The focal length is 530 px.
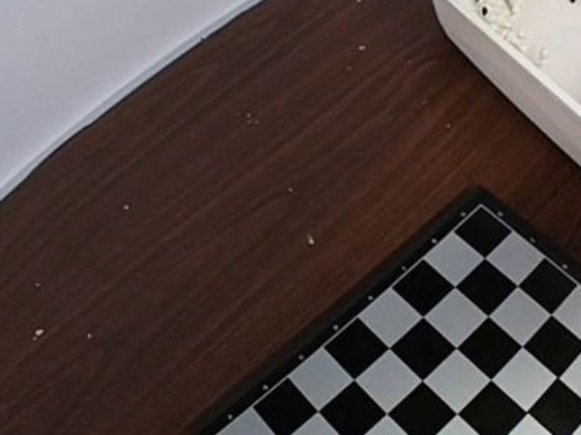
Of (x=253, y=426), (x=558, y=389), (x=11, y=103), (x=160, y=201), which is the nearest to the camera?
(x=558, y=389)

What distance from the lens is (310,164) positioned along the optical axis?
44.9cm

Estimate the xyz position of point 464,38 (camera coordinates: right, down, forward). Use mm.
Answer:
(154, -162, 435)

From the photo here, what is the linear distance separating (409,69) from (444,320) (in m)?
0.26

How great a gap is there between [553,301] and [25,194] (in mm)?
501

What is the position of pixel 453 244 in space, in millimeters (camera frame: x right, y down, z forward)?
(116, 19, 363)

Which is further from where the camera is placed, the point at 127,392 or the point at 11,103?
the point at 11,103

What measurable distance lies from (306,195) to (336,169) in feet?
0.11

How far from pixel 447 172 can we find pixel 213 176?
0.20m

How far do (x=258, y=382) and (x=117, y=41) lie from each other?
0.40 m

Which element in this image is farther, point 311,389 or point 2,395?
point 2,395

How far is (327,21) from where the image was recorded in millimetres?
550

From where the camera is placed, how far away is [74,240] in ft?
1.52

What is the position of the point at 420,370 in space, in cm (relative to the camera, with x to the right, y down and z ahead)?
(8.2, 10.0, 32.3)

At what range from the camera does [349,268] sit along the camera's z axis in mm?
390

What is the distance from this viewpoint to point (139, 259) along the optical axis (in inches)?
17.16

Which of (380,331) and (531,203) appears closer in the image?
(380,331)

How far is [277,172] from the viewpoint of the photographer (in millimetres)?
452

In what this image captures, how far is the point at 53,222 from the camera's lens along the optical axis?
1.575ft

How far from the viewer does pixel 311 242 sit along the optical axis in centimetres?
40.9

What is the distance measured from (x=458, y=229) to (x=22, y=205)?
424 millimetres

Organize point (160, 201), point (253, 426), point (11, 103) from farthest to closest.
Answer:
1. point (11, 103)
2. point (160, 201)
3. point (253, 426)

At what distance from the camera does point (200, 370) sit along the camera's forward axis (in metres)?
0.37
